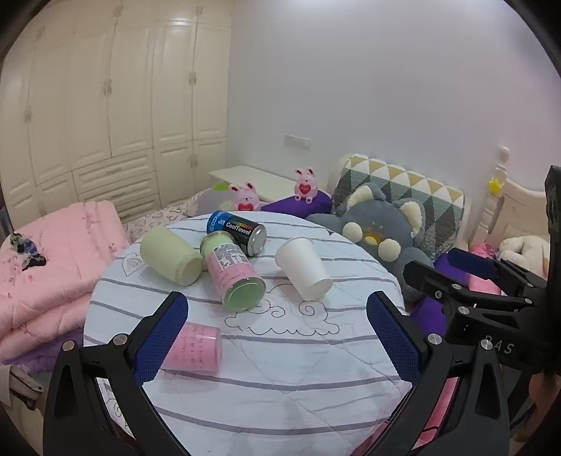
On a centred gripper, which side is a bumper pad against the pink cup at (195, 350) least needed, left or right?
Right

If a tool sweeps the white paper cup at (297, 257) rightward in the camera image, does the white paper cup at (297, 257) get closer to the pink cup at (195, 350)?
No

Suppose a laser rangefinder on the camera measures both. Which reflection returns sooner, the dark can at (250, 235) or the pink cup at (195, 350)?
The pink cup

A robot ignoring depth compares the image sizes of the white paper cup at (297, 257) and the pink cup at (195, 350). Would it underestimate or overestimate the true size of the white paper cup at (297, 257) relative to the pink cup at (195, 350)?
Underestimate

